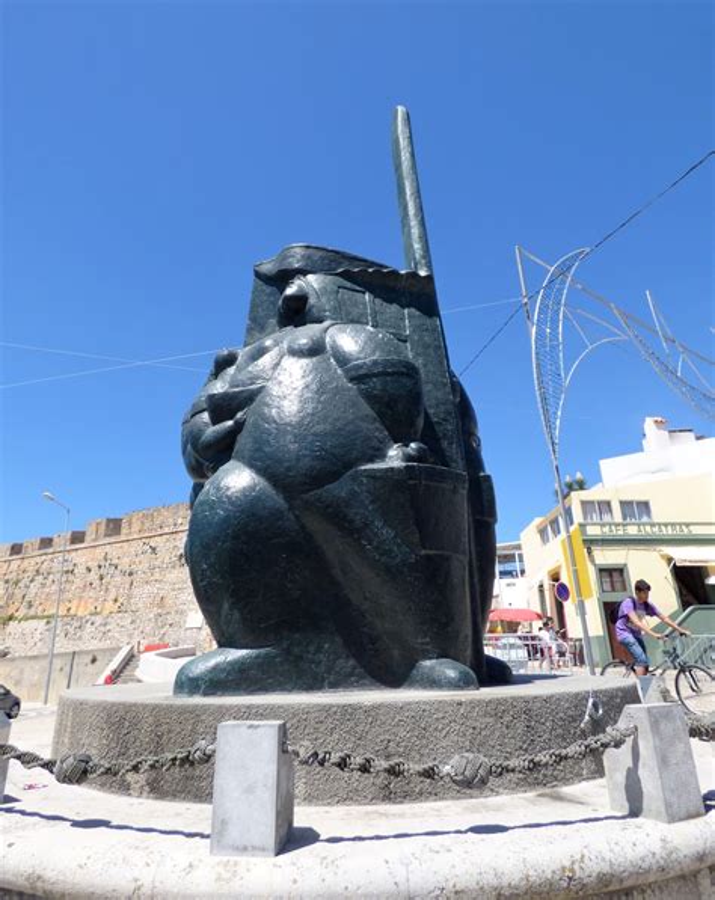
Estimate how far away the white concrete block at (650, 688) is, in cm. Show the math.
Edge pixels: (649, 674), (649, 702)
Actual size ≈ 18.1 cm
Size in pixels = 702 − 674 = 28 px
Focal length ≈ 650 px
Depth = focal length × actual size / size in pixels = 650 × 18.1 / 28 = 420.2 cm
